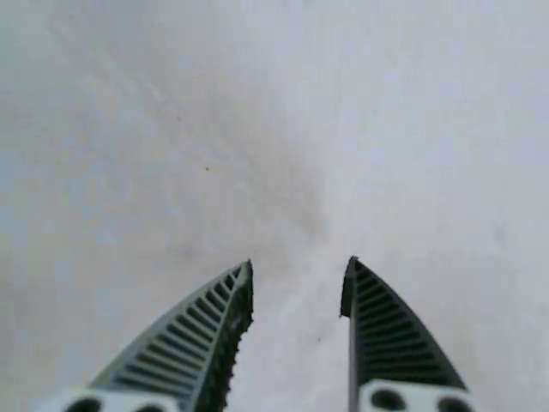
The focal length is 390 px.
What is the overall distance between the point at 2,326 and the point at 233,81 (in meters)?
0.12

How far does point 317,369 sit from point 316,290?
0.106ft

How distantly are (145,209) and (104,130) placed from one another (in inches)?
1.23

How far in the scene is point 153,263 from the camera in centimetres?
14.3

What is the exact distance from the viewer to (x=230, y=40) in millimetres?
141

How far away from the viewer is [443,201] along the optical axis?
152 mm

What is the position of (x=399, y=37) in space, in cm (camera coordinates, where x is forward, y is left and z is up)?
(14.7, -4.7, 6.4)

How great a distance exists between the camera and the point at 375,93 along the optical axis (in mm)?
146

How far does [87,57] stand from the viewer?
138 millimetres

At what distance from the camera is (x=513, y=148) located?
0.509ft

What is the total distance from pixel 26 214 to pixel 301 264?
0.334ft

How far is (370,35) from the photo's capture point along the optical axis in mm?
146

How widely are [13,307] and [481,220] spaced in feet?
0.59

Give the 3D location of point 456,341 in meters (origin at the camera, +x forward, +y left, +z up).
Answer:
(0.158, -0.074, -0.055)

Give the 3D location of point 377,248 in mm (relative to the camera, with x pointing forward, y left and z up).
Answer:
(150, -40, -16)

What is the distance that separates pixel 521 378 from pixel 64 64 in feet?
0.71

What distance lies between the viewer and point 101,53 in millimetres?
138

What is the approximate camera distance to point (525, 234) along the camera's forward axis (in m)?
0.16
